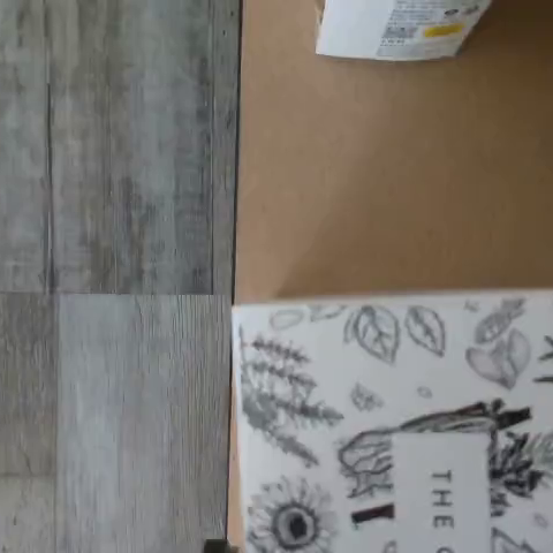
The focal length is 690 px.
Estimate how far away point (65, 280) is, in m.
0.370
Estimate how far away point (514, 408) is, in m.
0.108
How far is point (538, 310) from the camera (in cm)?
10.9
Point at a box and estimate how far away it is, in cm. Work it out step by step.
Position in the image: (372, 29)
Opposite edges: (319, 30), (470, 30)
Span in the image = 470 - 319 = 151 px
Physical span ≈ 5.7 cm
Distance from the camera = focal length * physical span / span in the image = 690 * 5.7 / 151 = 26.0 cm
